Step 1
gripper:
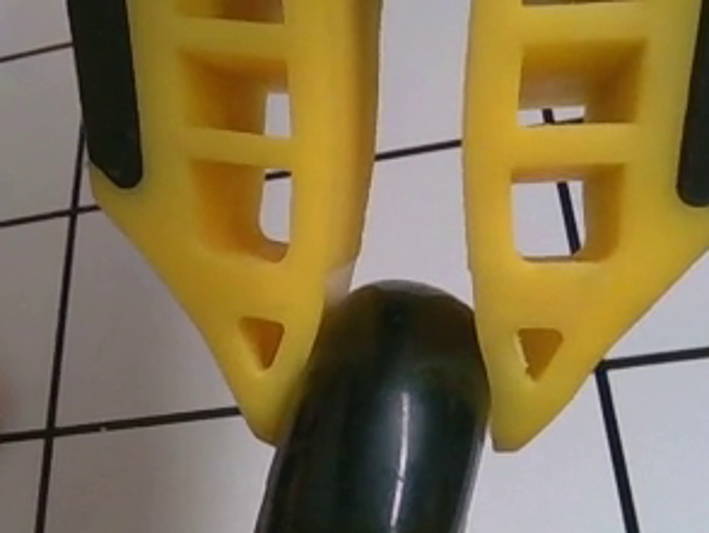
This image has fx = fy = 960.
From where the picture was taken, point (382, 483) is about 9.3 centimetres away.
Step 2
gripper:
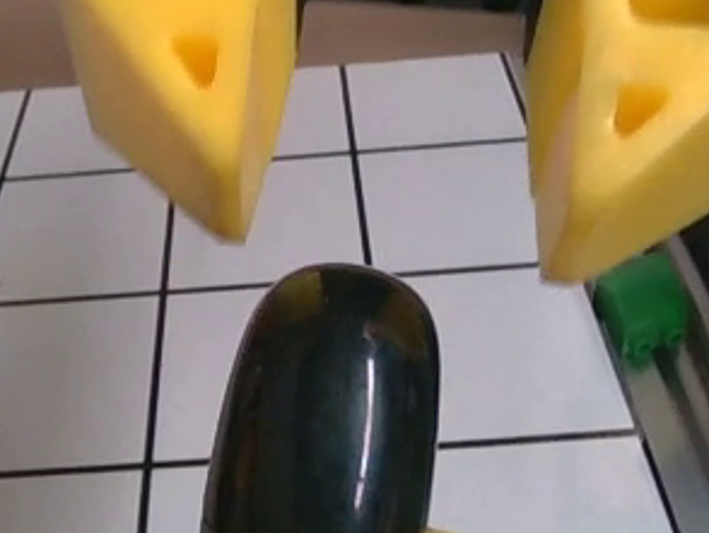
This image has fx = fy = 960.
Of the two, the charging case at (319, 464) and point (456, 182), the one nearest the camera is the charging case at (319, 464).
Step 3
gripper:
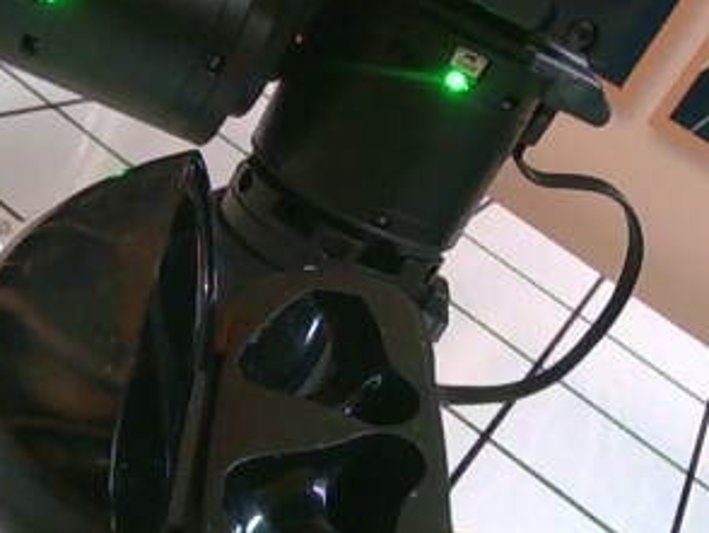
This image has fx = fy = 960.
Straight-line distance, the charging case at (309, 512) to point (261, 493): 0.5 centimetres.
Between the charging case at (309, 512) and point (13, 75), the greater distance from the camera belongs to point (13, 75).
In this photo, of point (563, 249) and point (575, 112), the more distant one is point (563, 249).
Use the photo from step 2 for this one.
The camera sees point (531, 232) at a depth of 48.3 centimetres.
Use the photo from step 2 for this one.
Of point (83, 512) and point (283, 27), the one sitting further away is point (83, 512).
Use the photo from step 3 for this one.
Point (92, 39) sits 18.6 centimetres from the camera.
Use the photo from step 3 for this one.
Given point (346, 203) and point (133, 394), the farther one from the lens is point (346, 203).
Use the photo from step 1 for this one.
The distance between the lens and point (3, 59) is 46.0 centimetres.
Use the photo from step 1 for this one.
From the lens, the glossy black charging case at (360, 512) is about 9.2 centimetres away.
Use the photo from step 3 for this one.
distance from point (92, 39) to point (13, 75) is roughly 38.8 centimetres
